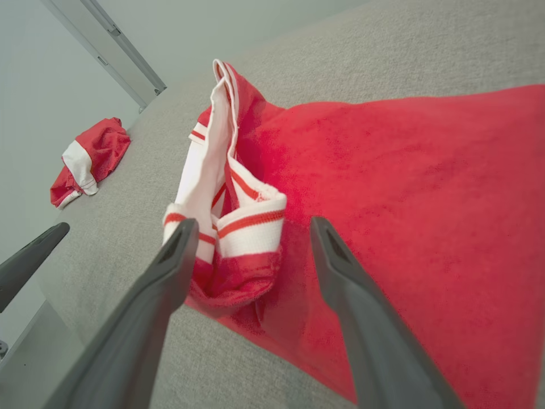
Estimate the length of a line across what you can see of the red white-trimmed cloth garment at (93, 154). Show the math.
Physical size: about 19.5 cm
Edges: (54, 205), (120, 120)
Apparent size = sqrt((120 - 54)^2 + (205 - 120)^2) = 108 px
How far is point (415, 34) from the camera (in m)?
0.222
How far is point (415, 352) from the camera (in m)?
0.059
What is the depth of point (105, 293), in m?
0.282
